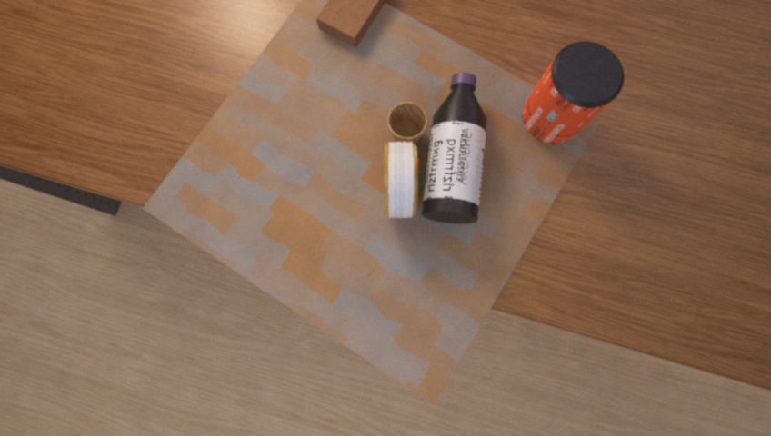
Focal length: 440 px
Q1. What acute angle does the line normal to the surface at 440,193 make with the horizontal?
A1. About 61°.

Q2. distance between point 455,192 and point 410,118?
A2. About 12.6 cm.

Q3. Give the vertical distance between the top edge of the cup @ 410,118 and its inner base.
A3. About 4.1 cm.

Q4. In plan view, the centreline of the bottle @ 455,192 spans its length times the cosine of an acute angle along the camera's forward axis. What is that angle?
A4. About 11°.

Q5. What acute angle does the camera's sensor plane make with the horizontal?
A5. About 11°.

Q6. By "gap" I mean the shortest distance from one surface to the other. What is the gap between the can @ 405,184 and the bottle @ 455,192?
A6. About 0.7 cm.

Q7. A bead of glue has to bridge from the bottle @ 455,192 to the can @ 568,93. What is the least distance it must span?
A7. About 5.4 cm.

